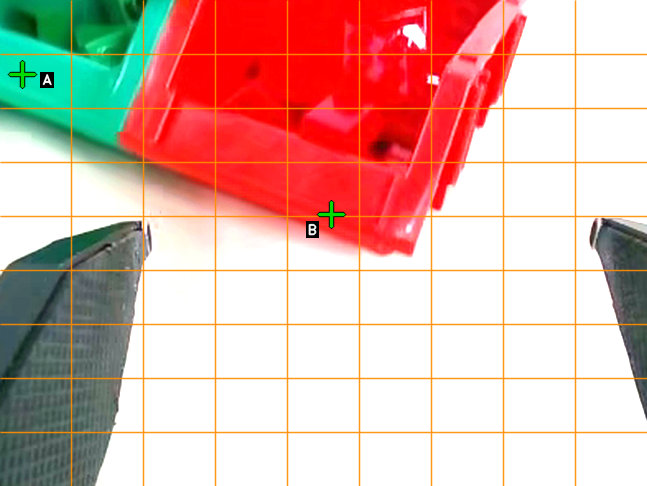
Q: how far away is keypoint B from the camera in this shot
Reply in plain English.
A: The distance from the camera to keypoint B is 23.7 cm.
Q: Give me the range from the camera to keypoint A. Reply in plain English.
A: Keypoint A is at a depth of 26.0 cm.
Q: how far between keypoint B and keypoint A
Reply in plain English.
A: A straight line from keypoint B to keypoint A would be 13.9 cm long.
